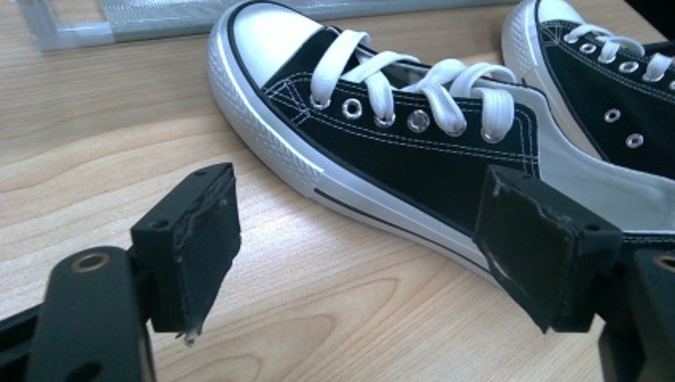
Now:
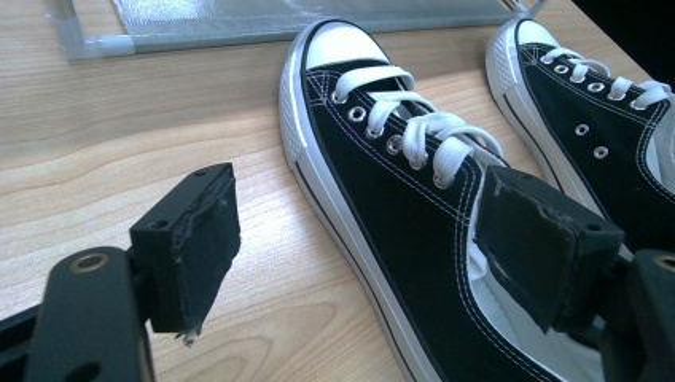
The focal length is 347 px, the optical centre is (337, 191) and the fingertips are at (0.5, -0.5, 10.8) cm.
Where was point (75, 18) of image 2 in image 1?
[42, 3]
